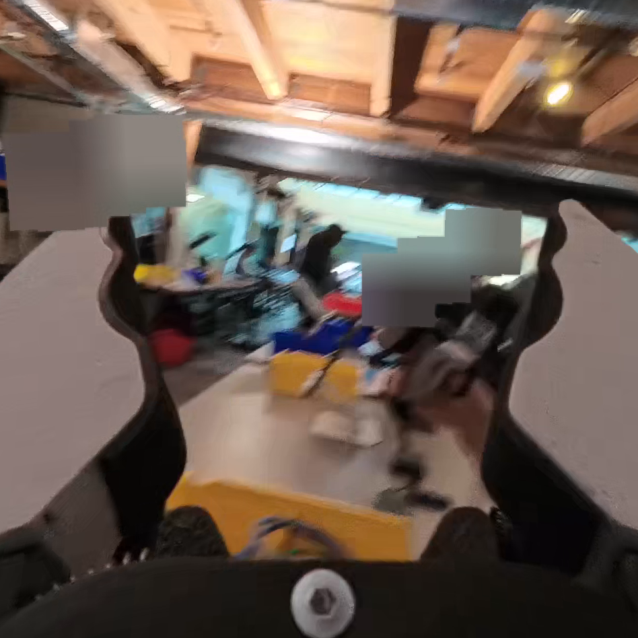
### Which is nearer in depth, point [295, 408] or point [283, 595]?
Point [283, 595]

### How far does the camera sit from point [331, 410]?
1.68 m

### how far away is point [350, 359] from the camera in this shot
2.52 m

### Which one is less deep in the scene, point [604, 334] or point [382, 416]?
Point [604, 334]

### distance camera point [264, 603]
0.06 m

